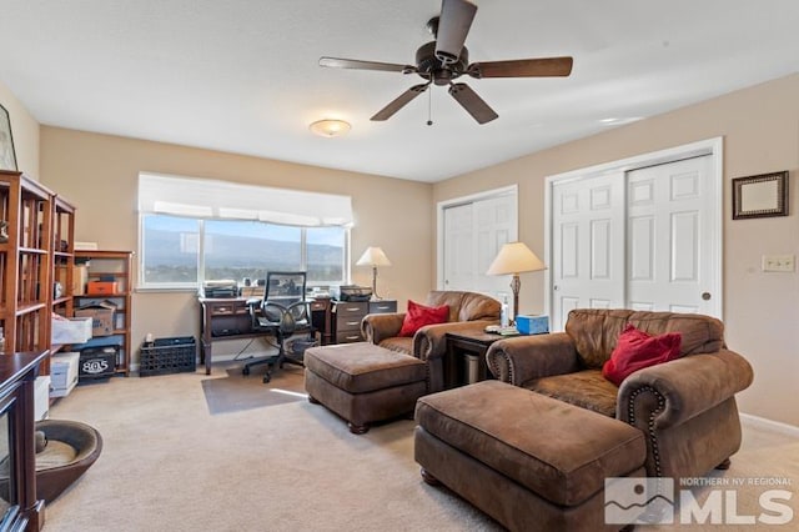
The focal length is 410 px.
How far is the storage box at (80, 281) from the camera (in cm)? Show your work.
Edge pixels: (80, 264), (79, 295)
True size ≈ 28.6 cm
Apparent size = √((80 − 79)² + (295 − 264)²) = 31 px
Distance from the camera = focal length × true size ÷ apparent size = 410 × 28.6 ÷ 31 = 378.3 cm
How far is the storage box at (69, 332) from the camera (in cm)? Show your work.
Edge pixels: (51, 330), (92, 330)
True size ≈ 32.6 cm
Apparent size = 92 − 51 = 41 px
Distance from the camera = focal length × true size ÷ apparent size = 410 × 32.6 ÷ 41 = 326.0 cm
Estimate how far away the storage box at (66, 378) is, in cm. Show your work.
Edge pixels: (65, 352), (63, 397)
True size ≈ 35.3 cm
Apparent size = √((65 − 63)² + (397 − 352)²) = 45 px
Distance from the camera = focal length × true size ÷ apparent size = 410 × 35.3 ÷ 45 = 321.6 cm
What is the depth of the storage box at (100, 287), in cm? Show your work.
Edge pixels: (86, 287), (119, 288)
True size ≈ 31.3 cm
Apparent size = √((119 − 86)² + (288 − 287)²) = 33 px
Distance from the camera = focal length × true size ÷ apparent size = 410 × 31.3 ÷ 33 = 388.9 cm
